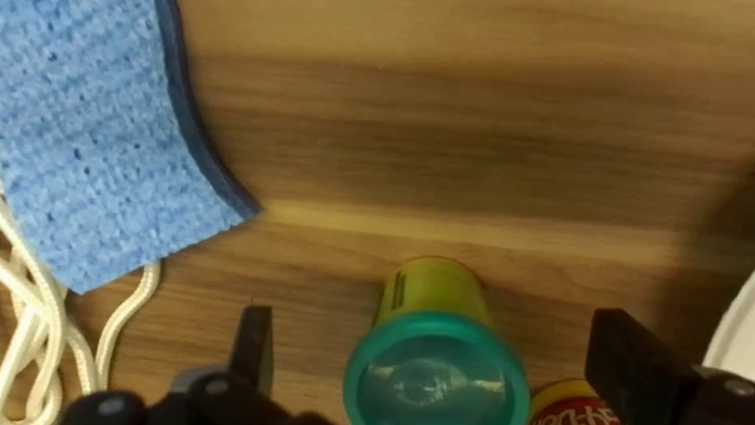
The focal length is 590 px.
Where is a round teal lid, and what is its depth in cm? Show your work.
Position in the image: (434, 379)
Edge pixels: (343, 391), (526, 380)
Apparent span = √((526 − 343)² + (391 − 380)²) = 183 px
Physical span ≈ 4.9 cm
Distance = focal length × physical span ÷ apparent span = 590 × 4.9 ÷ 183 = 15.8 cm
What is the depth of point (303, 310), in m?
0.221
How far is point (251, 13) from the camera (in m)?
0.180
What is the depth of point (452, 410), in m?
0.168
